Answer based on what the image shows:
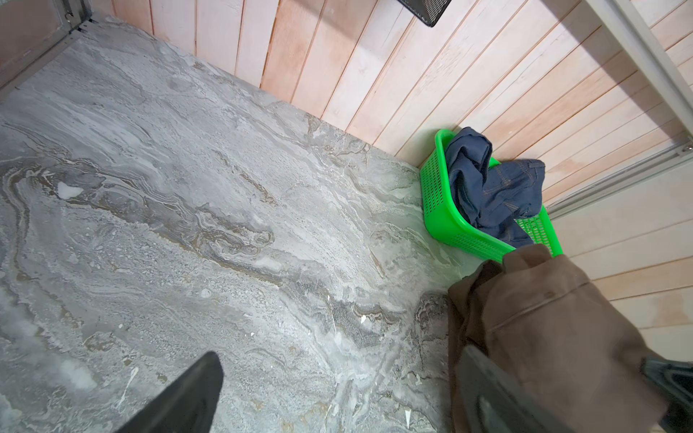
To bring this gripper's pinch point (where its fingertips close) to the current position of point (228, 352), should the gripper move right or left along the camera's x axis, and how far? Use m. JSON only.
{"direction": "left", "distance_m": 0.123}

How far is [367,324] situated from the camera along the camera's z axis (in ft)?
1.194

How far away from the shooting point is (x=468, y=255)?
559 mm

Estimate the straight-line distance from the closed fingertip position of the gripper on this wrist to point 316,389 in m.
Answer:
0.245

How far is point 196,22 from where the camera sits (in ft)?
1.346

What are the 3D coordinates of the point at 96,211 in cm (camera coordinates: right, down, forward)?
(-27.0, -1.3, 27.0)

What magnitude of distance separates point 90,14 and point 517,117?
803 mm

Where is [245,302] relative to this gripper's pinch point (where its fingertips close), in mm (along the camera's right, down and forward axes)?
(-114, 40, 206)

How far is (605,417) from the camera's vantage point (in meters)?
0.247

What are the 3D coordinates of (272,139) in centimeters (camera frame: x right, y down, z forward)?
(-11.9, -14.1, 43.4)

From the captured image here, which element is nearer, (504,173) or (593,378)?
(593,378)

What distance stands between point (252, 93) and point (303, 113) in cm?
10.2

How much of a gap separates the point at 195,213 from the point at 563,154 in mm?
833

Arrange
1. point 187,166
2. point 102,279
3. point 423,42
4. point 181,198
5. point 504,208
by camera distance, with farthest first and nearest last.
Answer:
point 504,208, point 423,42, point 187,166, point 181,198, point 102,279

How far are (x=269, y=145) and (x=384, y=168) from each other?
10.10 inches

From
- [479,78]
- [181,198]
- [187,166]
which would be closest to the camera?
[181,198]

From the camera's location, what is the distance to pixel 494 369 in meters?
0.078

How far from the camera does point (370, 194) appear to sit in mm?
490

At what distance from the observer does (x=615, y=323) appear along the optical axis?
272mm

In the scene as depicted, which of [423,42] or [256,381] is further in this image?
[423,42]

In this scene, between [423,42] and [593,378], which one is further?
[423,42]

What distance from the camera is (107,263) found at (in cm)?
25.5

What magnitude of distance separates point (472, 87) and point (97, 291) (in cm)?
65.4

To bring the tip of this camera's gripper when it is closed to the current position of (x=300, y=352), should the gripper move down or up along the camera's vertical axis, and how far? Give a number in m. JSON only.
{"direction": "down", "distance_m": 0.100}

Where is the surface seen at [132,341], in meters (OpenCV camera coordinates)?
(-0.203, 0.108, 0.238)

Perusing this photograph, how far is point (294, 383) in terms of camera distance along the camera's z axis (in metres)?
0.287

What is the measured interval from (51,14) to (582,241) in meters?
1.219
